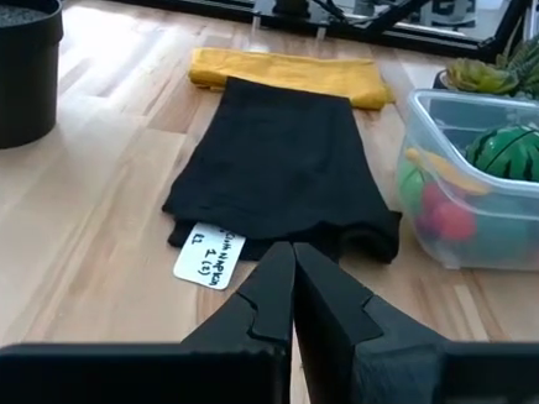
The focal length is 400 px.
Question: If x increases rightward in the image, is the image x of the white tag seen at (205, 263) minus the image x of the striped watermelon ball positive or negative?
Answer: negative

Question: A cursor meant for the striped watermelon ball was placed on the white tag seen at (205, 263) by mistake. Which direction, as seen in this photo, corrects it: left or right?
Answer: right

